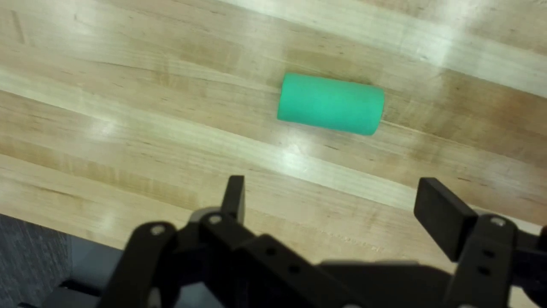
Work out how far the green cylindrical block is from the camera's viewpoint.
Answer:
Looks like 8.9 inches.
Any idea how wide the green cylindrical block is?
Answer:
It measures about 1.4 inches.
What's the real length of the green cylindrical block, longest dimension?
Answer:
My estimate is 2.9 inches.
